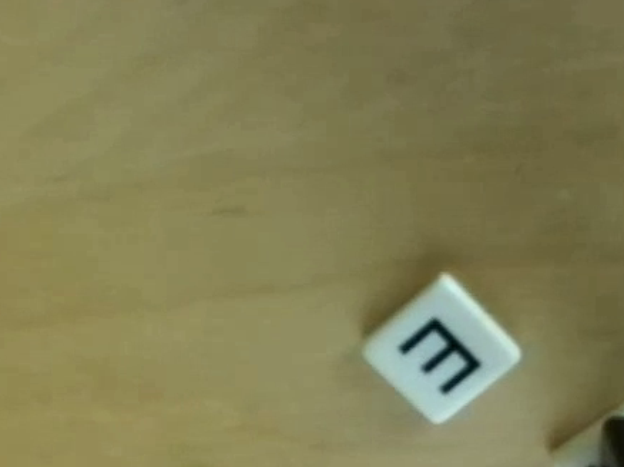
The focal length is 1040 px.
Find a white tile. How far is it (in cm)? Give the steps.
Position in the image: (440, 350)
Opposite edges: (399, 392), (484, 310)
Apparent size = √((484 - 399)² + (392 - 310)²) = 118 px
Actual size ≈ 1.9 cm
Distance from the camera = focal length × actual size / apparent size = 1040 × 1.9 / 118 = 16.7 cm
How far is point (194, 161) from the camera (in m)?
0.156
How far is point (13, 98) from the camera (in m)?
0.151
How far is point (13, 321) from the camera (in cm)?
16.5
